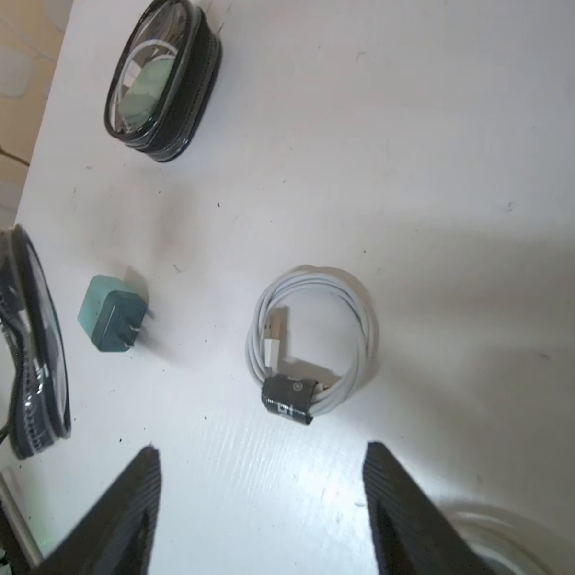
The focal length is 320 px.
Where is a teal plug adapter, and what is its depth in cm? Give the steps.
Location: (111, 312)
Edges: (82, 305), (140, 325)
Size in the image = √((140 − 82)² + (325 − 305)²) = 61 px
Real size ≈ 4.6 cm
Distance from the camera = focal length × real size ÷ size in the image = 320 × 4.6 ÷ 61 = 24.1 cm
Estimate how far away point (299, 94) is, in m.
0.191
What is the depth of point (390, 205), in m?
0.151
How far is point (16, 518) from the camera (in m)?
0.299
